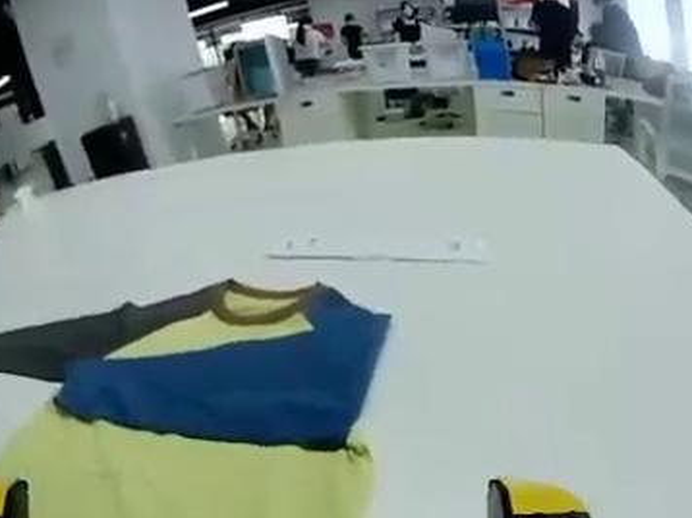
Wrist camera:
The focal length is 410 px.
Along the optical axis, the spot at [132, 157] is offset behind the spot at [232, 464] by 226.6 cm.
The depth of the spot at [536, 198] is 64.1 cm.
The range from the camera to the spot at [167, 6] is 271.8 cm.
